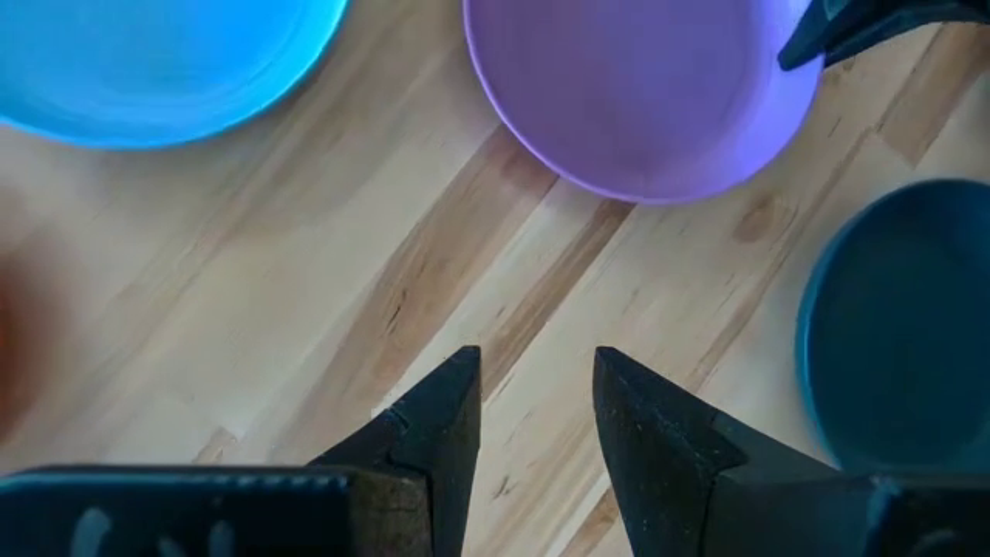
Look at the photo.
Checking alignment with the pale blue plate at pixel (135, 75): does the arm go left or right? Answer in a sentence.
I'm going with left.

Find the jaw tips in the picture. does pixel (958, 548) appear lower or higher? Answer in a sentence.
Pixel (958, 548) is lower in the picture.

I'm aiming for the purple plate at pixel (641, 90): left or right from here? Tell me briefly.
My answer: right.

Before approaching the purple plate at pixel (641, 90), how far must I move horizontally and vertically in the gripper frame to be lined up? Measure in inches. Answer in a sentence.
Go 2.8 inches to the right and 2.4 inches up.

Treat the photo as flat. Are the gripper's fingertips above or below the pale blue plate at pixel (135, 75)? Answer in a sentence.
The gripper's fingertips appear below the pale blue plate at pixel (135, 75) in the photo.

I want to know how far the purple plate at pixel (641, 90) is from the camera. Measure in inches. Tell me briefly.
About 11.2 inches from the camera.

